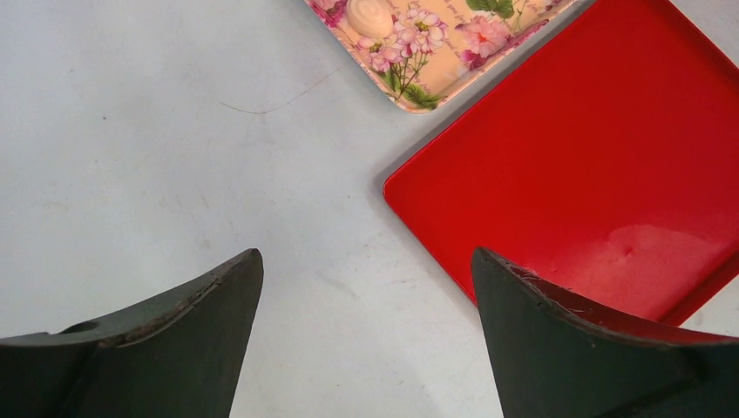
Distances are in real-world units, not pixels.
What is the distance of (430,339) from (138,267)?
0.723ft

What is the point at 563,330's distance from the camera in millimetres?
79

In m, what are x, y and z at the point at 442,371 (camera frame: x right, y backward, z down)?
(0.049, -0.259, 0.112)

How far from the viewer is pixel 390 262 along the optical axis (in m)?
0.268

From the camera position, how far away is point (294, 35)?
288mm

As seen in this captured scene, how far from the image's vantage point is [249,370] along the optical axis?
0.266 meters

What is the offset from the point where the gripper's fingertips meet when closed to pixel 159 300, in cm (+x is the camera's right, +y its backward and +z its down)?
(-5.0, 5.7, 0.5)

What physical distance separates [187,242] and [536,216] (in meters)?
0.254

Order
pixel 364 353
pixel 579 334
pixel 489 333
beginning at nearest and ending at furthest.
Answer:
pixel 579 334
pixel 489 333
pixel 364 353

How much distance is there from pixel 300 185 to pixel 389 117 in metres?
0.083

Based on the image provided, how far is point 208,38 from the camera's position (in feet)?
0.955

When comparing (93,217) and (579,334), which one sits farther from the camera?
(93,217)

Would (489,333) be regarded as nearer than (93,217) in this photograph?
Yes

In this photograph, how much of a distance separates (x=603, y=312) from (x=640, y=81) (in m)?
0.264

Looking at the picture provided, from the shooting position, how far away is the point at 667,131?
26.6 cm

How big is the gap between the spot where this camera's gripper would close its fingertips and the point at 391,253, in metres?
0.121

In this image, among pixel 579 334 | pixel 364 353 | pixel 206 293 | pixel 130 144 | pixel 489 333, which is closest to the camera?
pixel 579 334

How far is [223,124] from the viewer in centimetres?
28.4

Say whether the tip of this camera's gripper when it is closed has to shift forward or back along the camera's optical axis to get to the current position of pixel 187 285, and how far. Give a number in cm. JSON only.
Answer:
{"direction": "back", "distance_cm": 4.7}

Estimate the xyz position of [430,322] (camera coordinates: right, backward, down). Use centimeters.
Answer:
(4.1, -26.2, 7.9)

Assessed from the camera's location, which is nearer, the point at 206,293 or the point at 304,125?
the point at 206,293

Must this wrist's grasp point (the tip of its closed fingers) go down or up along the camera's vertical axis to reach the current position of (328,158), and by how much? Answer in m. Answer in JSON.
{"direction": "up", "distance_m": 0.055}

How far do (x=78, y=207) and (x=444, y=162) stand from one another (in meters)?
0.278

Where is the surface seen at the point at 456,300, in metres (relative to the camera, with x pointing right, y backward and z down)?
(0.059, -0.263, 0.064)

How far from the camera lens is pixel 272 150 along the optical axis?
0.280 meters

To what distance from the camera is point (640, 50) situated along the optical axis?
0.272 meters

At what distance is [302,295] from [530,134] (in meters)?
0.201
